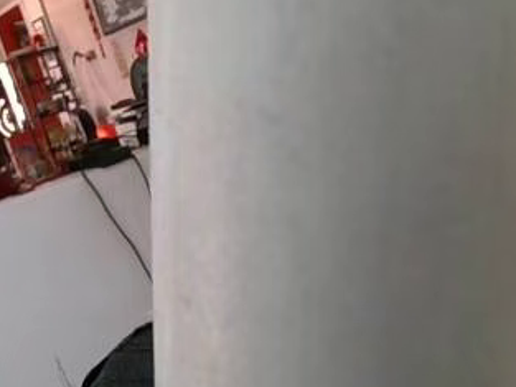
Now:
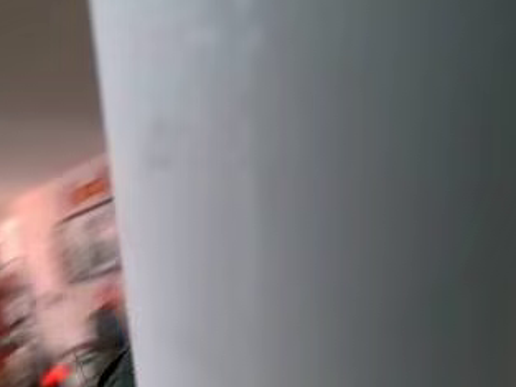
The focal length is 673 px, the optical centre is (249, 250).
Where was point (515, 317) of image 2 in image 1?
out of view
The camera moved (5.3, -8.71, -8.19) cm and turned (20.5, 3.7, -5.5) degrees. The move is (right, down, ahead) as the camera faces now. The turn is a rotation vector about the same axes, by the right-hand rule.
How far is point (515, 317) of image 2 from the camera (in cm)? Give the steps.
In image 1: out of view, so can't triangulate
Depth by eye ≈ 5.1 cm
